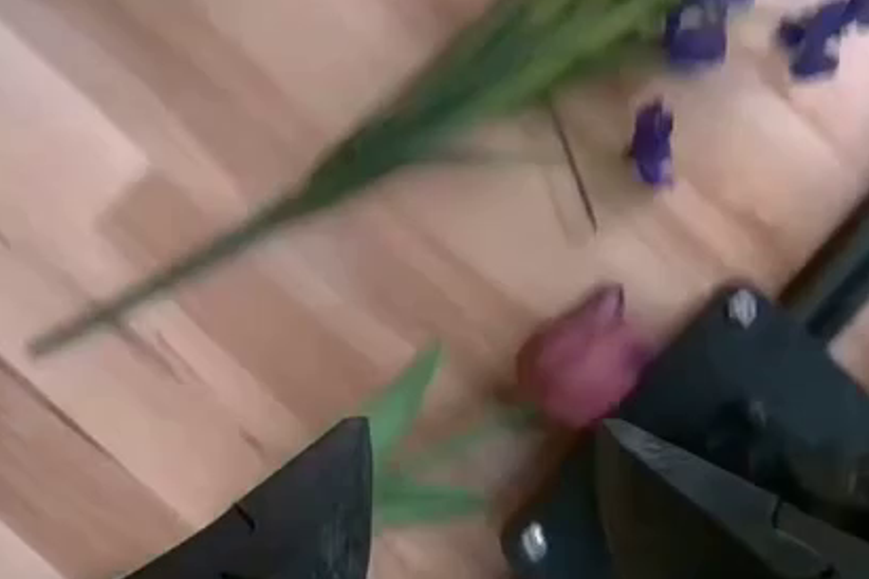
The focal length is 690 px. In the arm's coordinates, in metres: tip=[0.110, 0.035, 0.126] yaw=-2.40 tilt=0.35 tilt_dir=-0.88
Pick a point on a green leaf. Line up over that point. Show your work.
Green leaf: at (396, 408)
Going straight down, the gripper lands at: (451, 373)
Error right in the picture ≈ -0.020 m
Error up in the picture ≈ -0.013 m
Picture right, in the arm's axes = (cos(yaw), sin(yaw)) = (cos(-2.40), sin(-2.40)) = (-0.737, -0.675)
Picture up, in the arm's axes = (-sin(yaw), cos(yaw)) = (0.675, -0.737)
Move = error right × picture right + error up × picture up = -0.020 × (-0.737, -0.675) + (-0.013) × (0.675, -0.737) = (0.006, 0.023) m
New position = tip + move = (0.110, 0.035) + (0.006, 0.023) = (0.116, 0.058) m
Distance to move = √(0.006² + 0.023²) = 0.024 m
Already lined up (within 0.02 m)? 0.024 ≥ 0.02, so no
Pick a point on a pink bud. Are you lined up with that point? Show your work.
Pink bud: at (582, 358)
Going straight down, the gripper lands at: (451, 373)
Error right in the picture ≈ 0.041 m
Error up in the picture ≈ 0.007 m
Picture right, in the arm's axes = (cos(yaw), sin(yaw)) = (cos(-2.40), sin(-2.40)) = (-0.737, -0.675)
Picture up, in the arm's axes = (-sin(yaw), cos(yaw)) = (0.675, -0.737)
Move = error right × picture right + error up × picture up = 0.041 × (-0.737, -0.675) + 0.007 × (0.675, -0.737) = (-0.025, -0.033) m
New position = tip + move = (0.110, 0.035) + (-0.025, -0.033) = (0.085, 0.002) m
Distance to move = √((-0.025)² + (-0.033)²) = 0.041 m
Lined up (within 0.02 m)? 0.041 ≥ 0.02, so no
